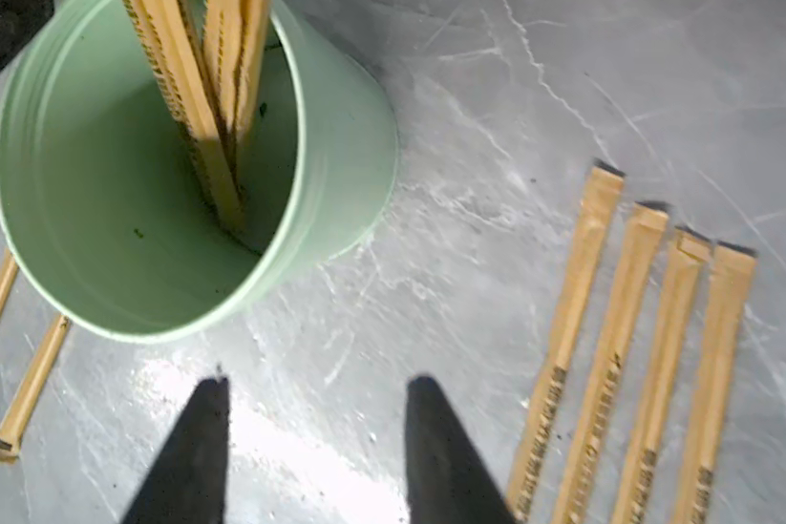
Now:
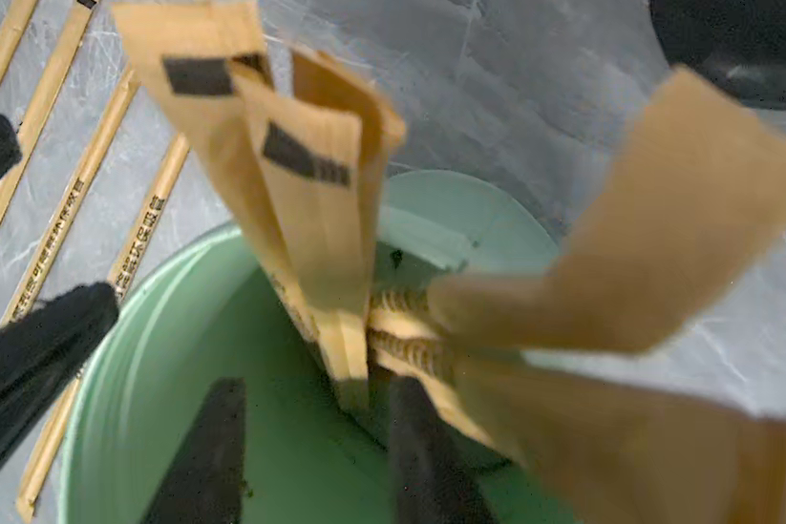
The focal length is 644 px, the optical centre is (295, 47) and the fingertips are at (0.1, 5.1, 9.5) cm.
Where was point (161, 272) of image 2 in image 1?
[65, 15]
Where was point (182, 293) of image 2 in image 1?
[76, 54]
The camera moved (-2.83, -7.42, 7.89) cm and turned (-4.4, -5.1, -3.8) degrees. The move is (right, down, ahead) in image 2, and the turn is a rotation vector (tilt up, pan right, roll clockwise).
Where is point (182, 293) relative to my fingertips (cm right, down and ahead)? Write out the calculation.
Match in image 1: (76, 54)
Lens distortion: small
Without the rotation = (76, 54) rotated by (4.4, 5.1, 3.8) degrees = (139, -7)
Parallax in y = -7 - 293 = -300 px
Pixels from centre = -7 - 47 = -54 px
Depth = (focal length * move down - pixels from centre * move ahead) / parallax = (644 * (-7.42) - (-54) * 7.89) / (-300) = (-4778.48 - (-426.06)) / (-300) = -4352.42 / (-300) = 14.5 cm
Right of the camera ≈ -2.6 cm
Down from the camera ≈ 5.2 cm
Offset = (right, down, depth) - fingertips = (-2.6, 5.2, 14.5) - (0.1, 5.1, 9.5) = (-2.7, 0.1, 5.0) cm
Between the fingers? no
